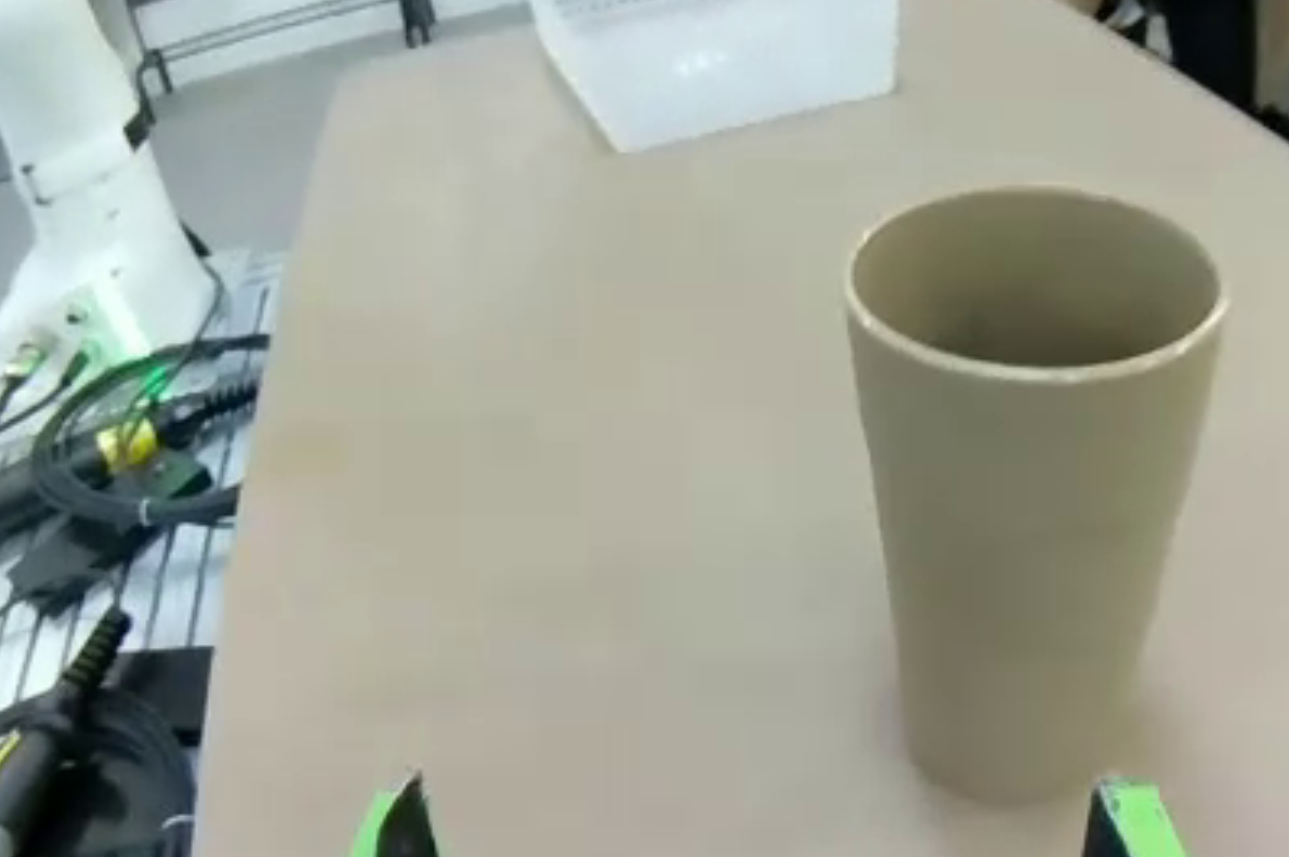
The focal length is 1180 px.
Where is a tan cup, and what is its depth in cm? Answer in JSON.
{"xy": [1037, 329], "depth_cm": 29.8}
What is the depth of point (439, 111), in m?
0.82
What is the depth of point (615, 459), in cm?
47.4
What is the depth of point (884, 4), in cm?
70.0
